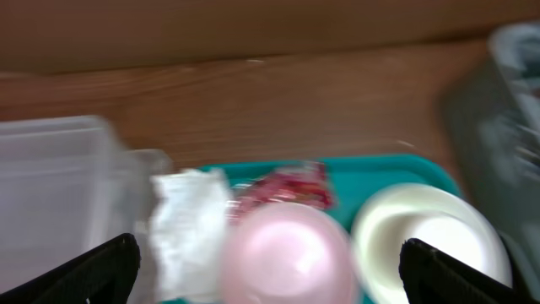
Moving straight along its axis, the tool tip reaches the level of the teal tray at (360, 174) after 19.4 cm.
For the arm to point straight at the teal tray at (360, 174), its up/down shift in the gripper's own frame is 8.4 cm down.
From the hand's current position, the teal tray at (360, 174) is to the right.
